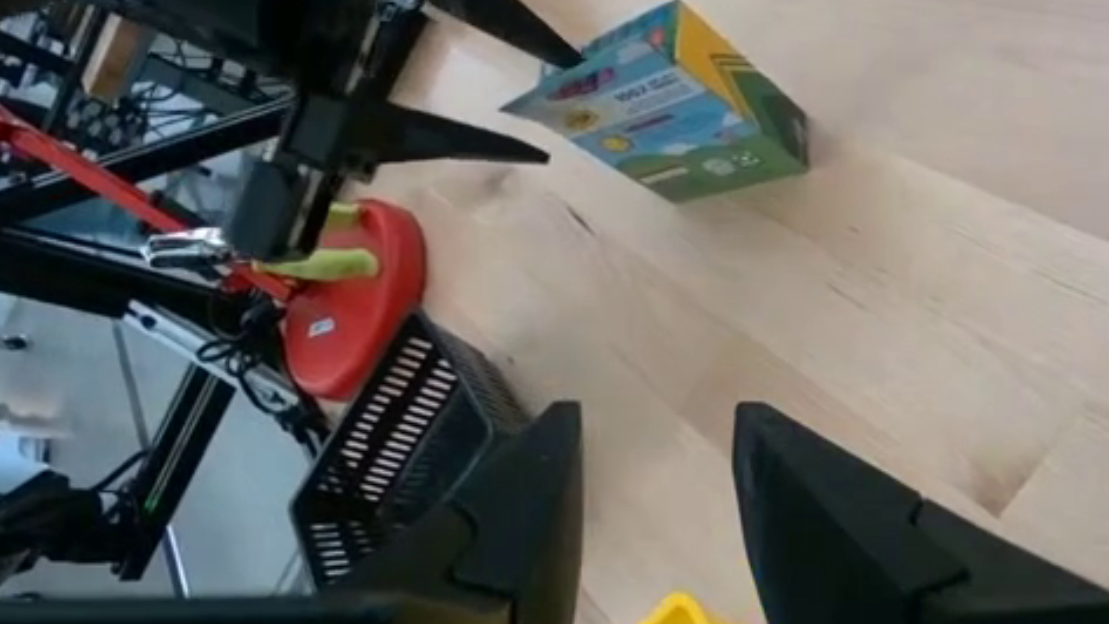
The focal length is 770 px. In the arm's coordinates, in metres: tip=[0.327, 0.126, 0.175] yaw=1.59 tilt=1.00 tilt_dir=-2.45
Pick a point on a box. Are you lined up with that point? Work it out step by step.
Box: pixel (669, 102)
Where the gripper would land, going straight down: (1049, 520)
Offset right in the picture ≈ -0.081 m
Offset up in the picture ≈ 0.153 m
Picture right, in the arm's axes = (cos(yaw), sin(yaw)) = (cos(1.59), sin(1.59)) = (-0.019, 1.000)
Picture up, in the arm's axes = (-sin(yaw), cos(yaw)) = (-1.000, -0.019)
Move = offset right × picture right + offset up × picture up = -0.081 × (-0.019, 1.000) + 0.153 × (-1.000, -0.019) = (-0.151, -0.084) m
Goal = tip + move = (0.327, 0.126) + (-0.151, -0.084) = (0.176, 0.042) m
Distance to move = √((-0.151)² + (-0.084)²) = 0.173 m
Lined up (within 0.02 m)? 0.173 ≥ 0.02, so no
